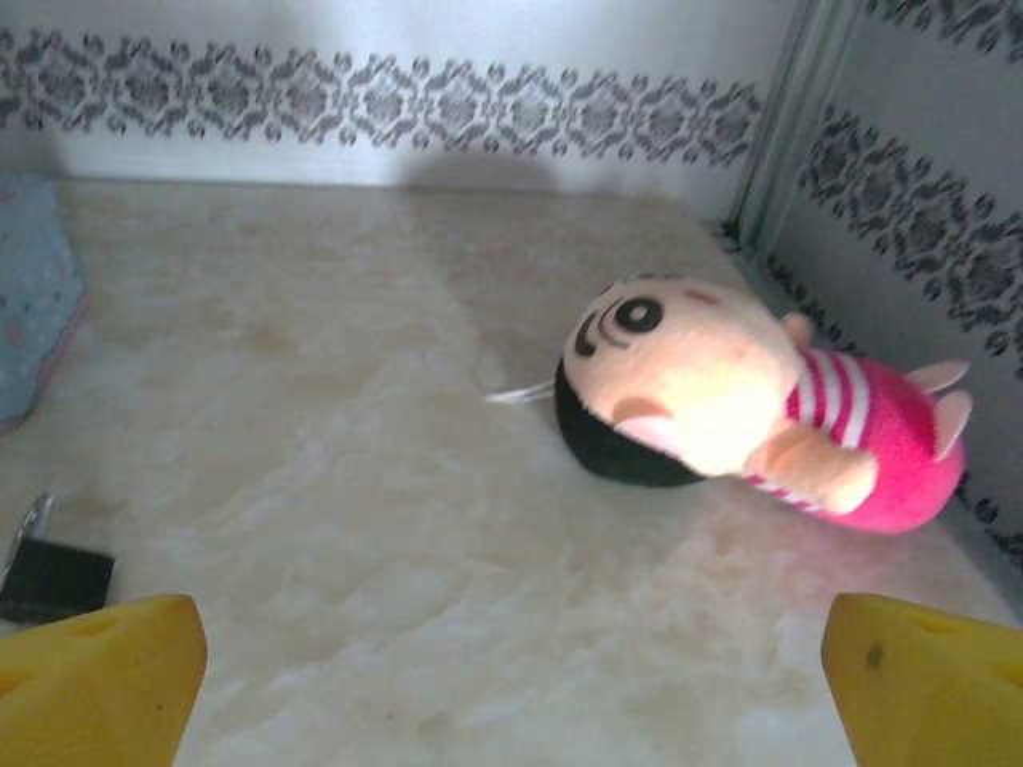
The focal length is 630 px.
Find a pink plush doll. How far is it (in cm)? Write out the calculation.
Pixel: (715, 387)
Endpoints: (565, 353), (962, 449)
Size in pixels = sqrt((962 - 565)**2 + (449 - 353)**2) = 408 px
Actual size ~ 16.7 cm
Depth = focal length * actual size / size in pixels = 630 * 16.7 / 408 = 25.8 cm
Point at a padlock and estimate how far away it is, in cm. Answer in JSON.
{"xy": [51, 582], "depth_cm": 22.3}
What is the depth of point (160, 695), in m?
0.08
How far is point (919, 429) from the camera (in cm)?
25.4
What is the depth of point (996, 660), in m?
0.07
